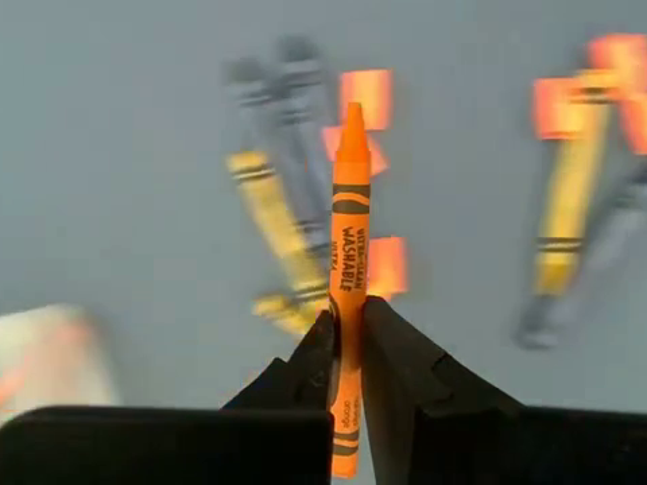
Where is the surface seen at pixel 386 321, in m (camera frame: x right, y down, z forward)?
(0.013, 0.016, 0.092)

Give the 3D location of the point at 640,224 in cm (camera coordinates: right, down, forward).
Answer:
(13.3, -0.8, 19.3)

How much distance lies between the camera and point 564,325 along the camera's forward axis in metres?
0.200

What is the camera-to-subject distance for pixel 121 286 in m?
0.213

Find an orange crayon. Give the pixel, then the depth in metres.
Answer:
(349, 217), 0.097 metres

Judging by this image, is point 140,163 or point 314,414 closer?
point 314,414

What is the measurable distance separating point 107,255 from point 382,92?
0.503 feet

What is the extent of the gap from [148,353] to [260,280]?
71 mm

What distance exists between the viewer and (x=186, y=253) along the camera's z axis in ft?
0.683

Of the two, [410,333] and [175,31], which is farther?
[175,31]

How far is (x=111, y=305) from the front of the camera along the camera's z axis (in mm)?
214

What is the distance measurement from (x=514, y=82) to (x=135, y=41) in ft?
0.557

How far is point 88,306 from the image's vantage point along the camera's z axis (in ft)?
0.707

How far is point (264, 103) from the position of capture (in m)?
0.197

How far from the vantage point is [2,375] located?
0.223m

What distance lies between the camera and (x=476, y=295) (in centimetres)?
20.1

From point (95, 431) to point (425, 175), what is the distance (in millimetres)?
181

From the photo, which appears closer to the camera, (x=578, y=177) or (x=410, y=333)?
(x=410, y=333)
